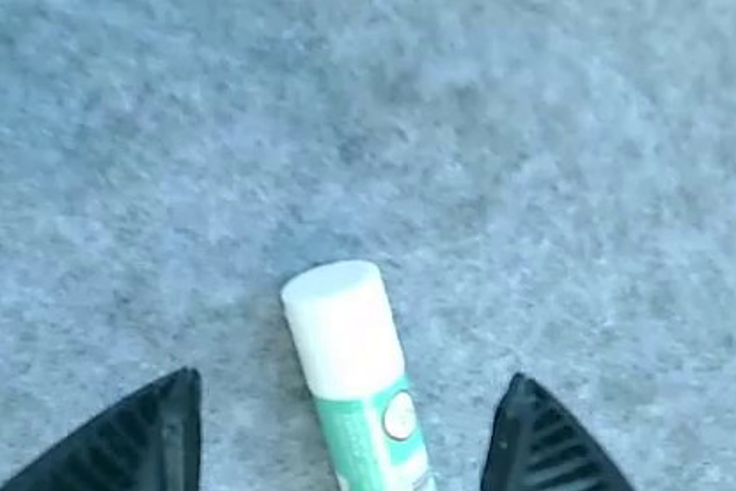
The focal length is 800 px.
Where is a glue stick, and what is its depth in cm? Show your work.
Pixel: (371, 452)
Edges: (332, 463), (422, 436)
Size in the image = sqrt((422 - 332)**2 + (463 - 436)**2) = 94 px
Actual size ~ 1.9 cm
Depth = focal length * actual size / size in the image = 800 * 1.9 / 94 = 16.2 cm
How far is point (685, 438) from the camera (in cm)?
18.8
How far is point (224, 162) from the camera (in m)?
0.16
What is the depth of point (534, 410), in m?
0.11
